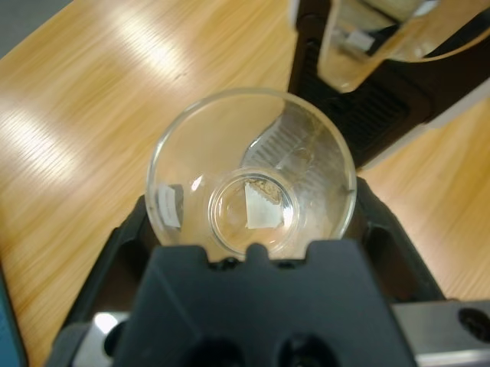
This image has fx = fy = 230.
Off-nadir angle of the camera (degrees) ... 16
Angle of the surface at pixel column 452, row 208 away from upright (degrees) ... 90
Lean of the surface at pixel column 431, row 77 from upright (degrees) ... 3
